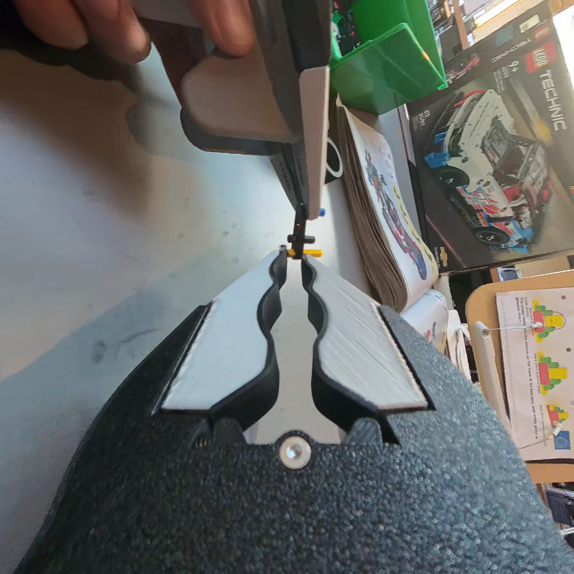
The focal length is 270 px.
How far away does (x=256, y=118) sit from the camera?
4.35 inches

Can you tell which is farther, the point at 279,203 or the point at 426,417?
the point at 279,203

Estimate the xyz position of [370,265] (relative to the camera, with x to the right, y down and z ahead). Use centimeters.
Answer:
(9.7, -2.6, 30.3)

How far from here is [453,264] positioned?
535 millimetres

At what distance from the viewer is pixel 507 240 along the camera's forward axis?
18.87 inches

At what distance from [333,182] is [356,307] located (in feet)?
0.752

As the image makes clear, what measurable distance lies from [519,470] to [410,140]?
2.323ft

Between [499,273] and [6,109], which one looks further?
[499,273]

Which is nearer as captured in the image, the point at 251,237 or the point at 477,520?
the point at 477,520

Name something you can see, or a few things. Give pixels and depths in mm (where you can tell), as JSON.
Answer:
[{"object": "set box", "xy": [510, 175], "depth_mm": 481}, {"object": "yellow pin", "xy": [312, 252]}, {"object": "green bin", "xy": [389, 61], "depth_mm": 247}]

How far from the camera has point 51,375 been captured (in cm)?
10.0

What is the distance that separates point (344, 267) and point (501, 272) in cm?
170.0

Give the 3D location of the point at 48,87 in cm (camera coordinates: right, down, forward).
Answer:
(-9.8, -8.3, 11.3)

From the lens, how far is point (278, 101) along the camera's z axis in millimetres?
111

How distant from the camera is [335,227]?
27.3 cm

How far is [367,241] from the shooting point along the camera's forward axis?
29.8 centimetres

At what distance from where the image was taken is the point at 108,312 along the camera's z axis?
0.116 meters

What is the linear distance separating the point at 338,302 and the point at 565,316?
0.555 meters
